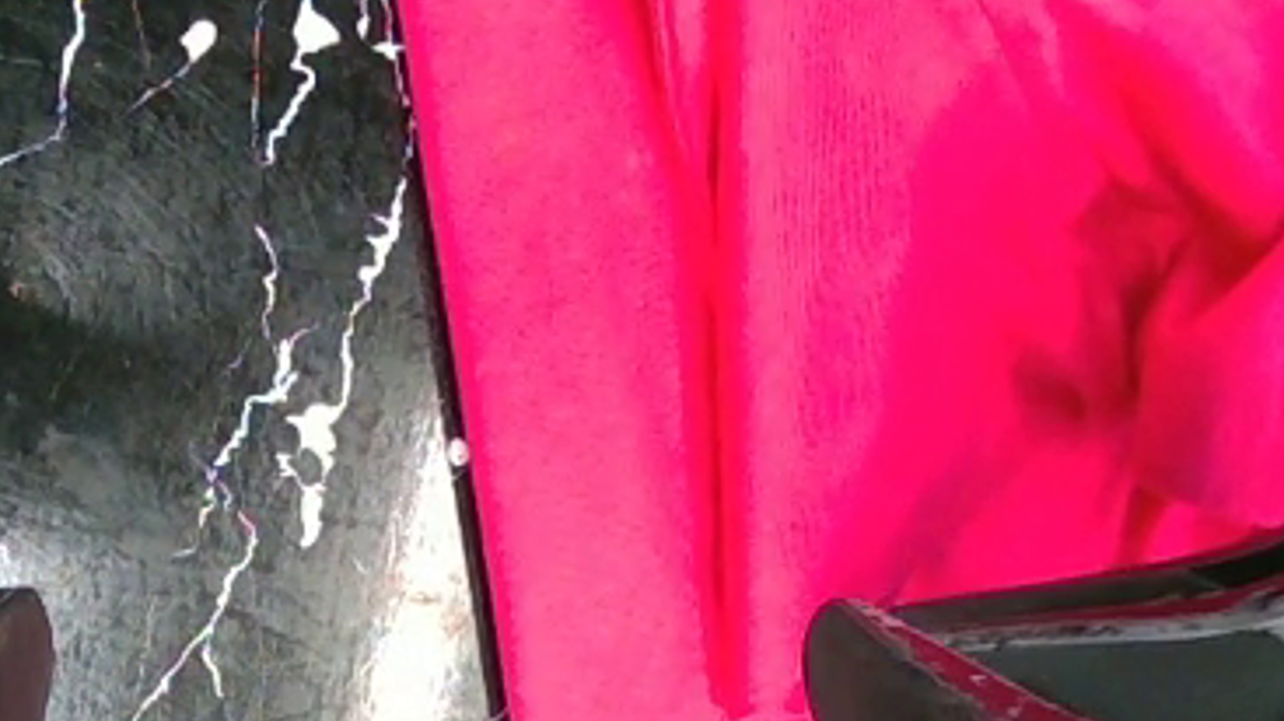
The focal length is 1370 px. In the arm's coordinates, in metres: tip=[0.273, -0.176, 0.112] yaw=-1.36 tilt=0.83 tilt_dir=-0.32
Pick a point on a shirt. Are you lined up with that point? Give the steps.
Shirt: pixel (897, 138)
Going straight down, the gripper lands at: (148, 484)
Offset right in the image ≈ 0.149 m
Offset up in the image ≈ 0.064 m
Image right, in the arm's axes = (cos(yaw), sin(yaw)) = (cos(-1.36), sin(-1.36)) = (0.209, -0.978)
Image up, in the arm's axes = (-sin(yaw), cos(yaw)) = (0.978, 0.209)
Move = offset right * image right + offset up * image up = 0.149 * (0.209, -0.978) + 0.064 * (0.978, 0.209) = (0.094, -0.132) m
New position = tip + move = (0.273, -0.176) + (0.094, -0.132) = (0.367, -0.308) m
Distance to move = sqrt(0.094^2 + (-0.132)^2) = 0.162 m
Lined up (within 0.02 m)? 0.162 >= 0.02, so no
